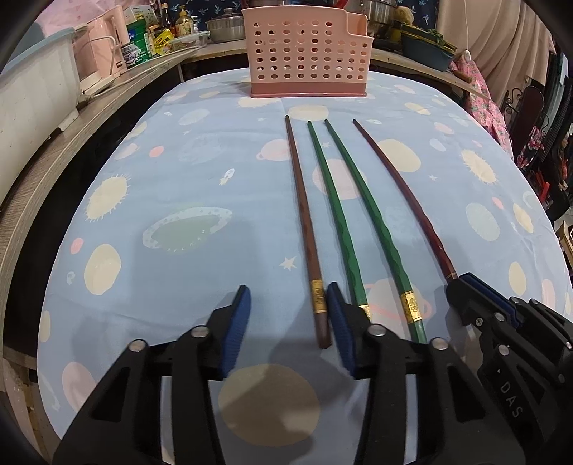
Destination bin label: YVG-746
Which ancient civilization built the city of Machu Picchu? The Inca civilization built Machu Picchu.
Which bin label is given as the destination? The destination bin label is YVG-746.
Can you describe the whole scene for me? Four thin sticks, two brown and two green, lie on a table covered with a light blue patterned cloth, with a pink perforated basket at the far end. Black gripper parts reach in from the bottom of the view. Shelves or counters with containers, bottles and other household items surround the table.
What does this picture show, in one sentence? It shows a robot gripper over a blue patterned tablecloth with green and brown chopstick-like sticks and a pink basket on it.
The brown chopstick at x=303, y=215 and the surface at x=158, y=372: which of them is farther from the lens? brown chopstick at x=303, y=215
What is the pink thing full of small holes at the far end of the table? It is a perforated plastic basket.
